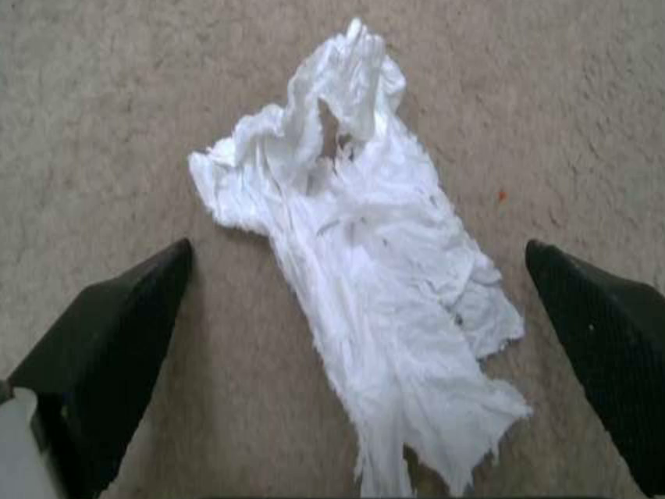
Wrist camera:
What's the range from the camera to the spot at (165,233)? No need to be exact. approx. 4 inches
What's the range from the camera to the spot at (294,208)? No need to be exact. approx. 4 inches
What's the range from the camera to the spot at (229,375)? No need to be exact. approx. 4 inches
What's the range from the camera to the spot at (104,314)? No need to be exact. approx. 3 inches
